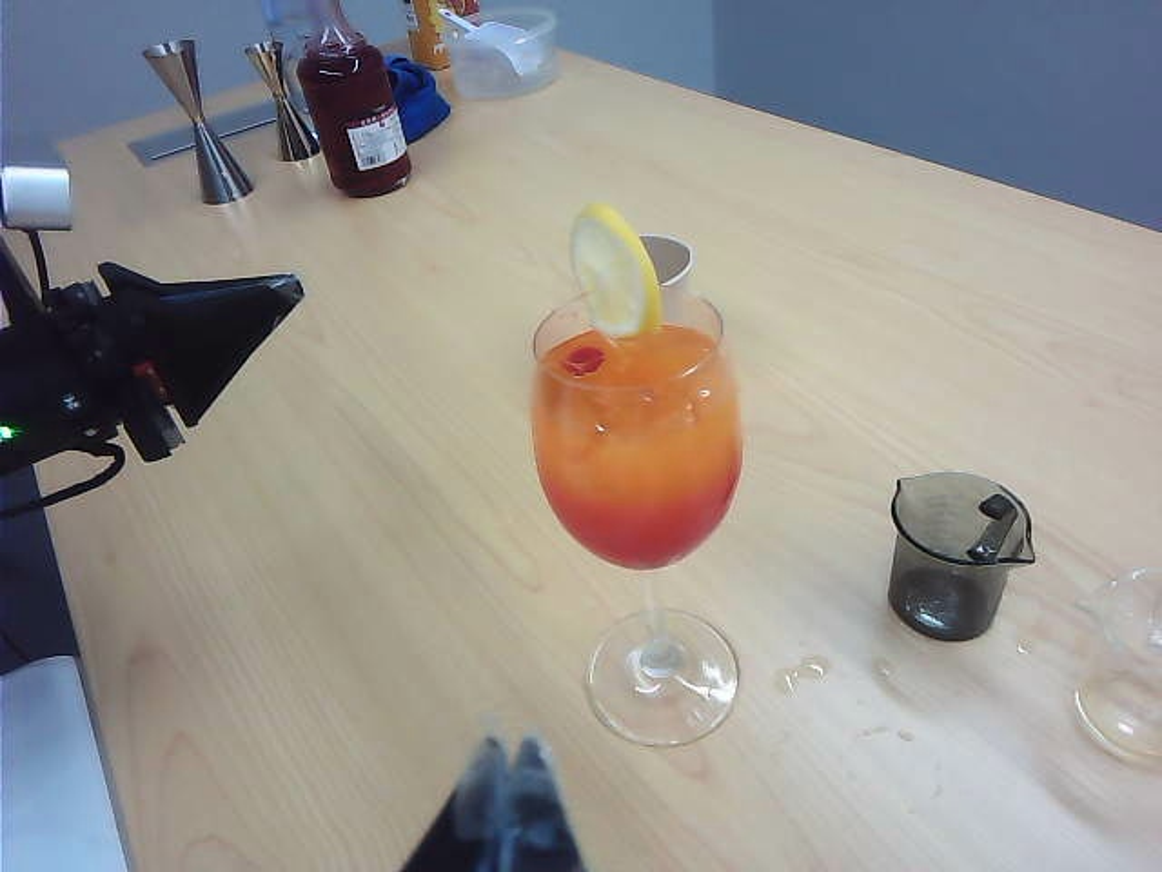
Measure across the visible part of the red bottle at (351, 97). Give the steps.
Physical size ≈ 8.6 cm
Opposite edges: (310, 111), (392, 85)
Size in pixels = √((392 − 310)² + (111 − 85)²) = 86 px
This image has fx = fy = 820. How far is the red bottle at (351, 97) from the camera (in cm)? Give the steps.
Depth = focal length × physical size ÷ size in pixels = 820 × 8.6 ÷ 86 = 82.0 cm
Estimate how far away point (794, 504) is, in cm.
48.1
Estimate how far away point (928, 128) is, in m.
1.796
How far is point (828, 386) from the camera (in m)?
0.560
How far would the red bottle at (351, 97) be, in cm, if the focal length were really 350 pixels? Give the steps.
Depth = focal length × physical size ÷ size in pixels = 350 × 8.6 ÷ 86 = 35.0 cm
